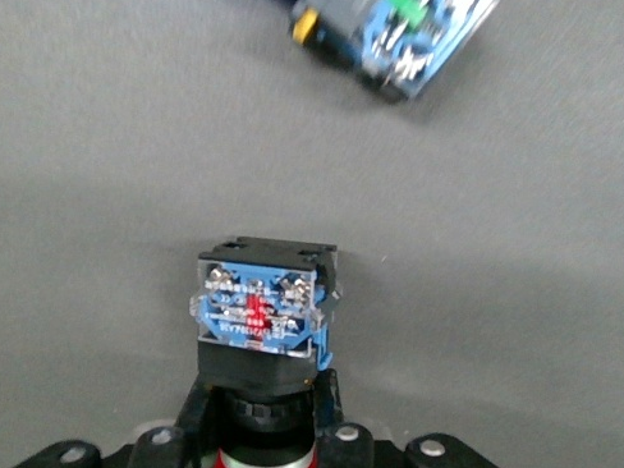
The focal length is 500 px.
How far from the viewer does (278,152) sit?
16.0cm

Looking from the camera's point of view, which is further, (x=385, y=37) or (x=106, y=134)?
(x=106, y=134)

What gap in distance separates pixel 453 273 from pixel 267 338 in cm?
7.3

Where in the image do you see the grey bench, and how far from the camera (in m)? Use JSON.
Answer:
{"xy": [40, 177], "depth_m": 0.161}

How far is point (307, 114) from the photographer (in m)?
0.16

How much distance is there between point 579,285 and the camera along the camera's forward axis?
16.9 cm

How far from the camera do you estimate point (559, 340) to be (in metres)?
0.17

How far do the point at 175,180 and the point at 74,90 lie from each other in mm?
43

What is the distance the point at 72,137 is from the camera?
0.16 metres

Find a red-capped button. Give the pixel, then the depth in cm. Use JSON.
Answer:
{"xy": [260, 319], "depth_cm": 12.7}

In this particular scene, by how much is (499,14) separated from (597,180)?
62mm

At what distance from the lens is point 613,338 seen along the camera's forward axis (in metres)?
0.17

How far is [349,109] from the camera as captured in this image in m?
0.16

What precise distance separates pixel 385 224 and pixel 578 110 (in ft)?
0.23

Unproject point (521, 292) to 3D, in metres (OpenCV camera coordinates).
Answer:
(0.071, 0.020, 0.169)

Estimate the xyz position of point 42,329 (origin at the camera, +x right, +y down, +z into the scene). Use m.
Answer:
(-0.095, 0.034, 0.171)

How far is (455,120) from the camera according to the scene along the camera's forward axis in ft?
0.52

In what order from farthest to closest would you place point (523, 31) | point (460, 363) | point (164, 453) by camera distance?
point (460, 363) > point (523, 31) > point (164, 453)

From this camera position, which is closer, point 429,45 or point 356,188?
point 429,45
